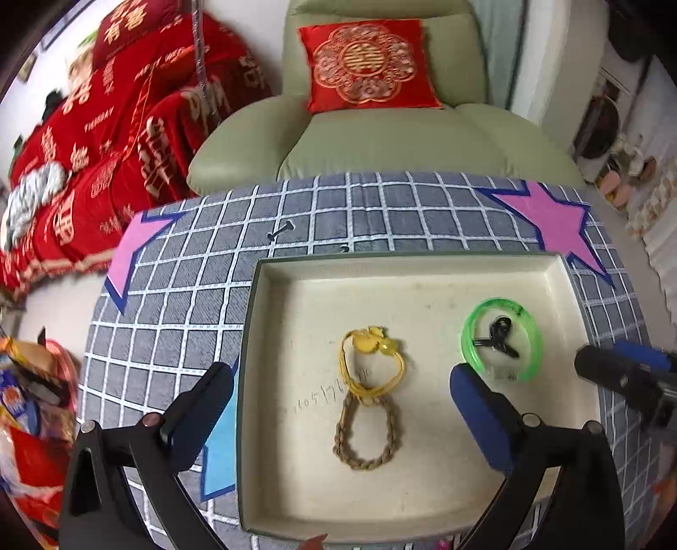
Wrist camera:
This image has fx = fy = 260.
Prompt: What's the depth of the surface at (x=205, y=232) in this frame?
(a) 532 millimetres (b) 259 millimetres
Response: (b)

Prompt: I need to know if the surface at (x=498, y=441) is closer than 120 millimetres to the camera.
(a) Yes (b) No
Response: (a)

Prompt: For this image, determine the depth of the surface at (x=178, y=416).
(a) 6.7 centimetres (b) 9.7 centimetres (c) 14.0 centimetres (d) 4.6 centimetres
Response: (a)

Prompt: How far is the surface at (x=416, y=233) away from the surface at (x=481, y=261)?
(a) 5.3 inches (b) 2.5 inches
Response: (b)

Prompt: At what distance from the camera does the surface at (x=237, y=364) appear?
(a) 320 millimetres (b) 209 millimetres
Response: (b)

